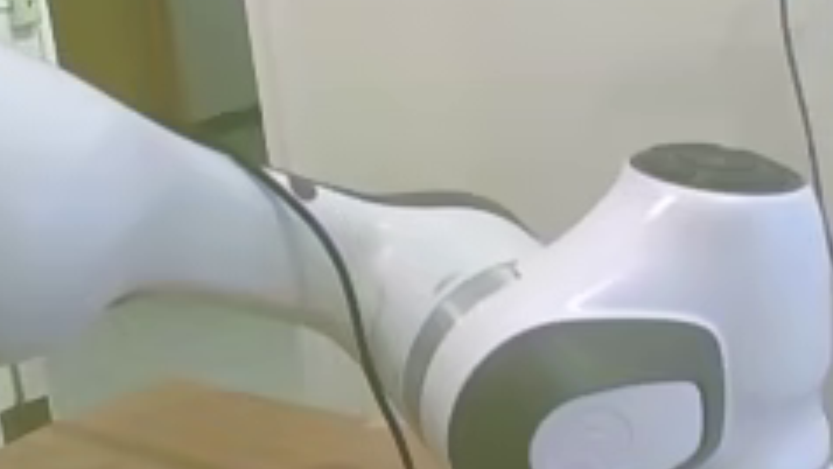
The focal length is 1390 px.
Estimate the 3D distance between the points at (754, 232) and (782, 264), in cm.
1.8
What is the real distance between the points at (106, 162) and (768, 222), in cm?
24.7
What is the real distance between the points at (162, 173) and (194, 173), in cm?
3.5
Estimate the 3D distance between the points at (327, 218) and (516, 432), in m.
0.136
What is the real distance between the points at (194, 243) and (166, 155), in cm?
5.2
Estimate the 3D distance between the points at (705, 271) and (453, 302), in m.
0.095
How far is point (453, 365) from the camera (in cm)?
51.0
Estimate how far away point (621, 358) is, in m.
0.498
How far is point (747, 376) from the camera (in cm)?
53.4
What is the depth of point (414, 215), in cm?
60.1
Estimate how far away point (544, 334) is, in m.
0.499
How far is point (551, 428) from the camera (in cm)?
50.0
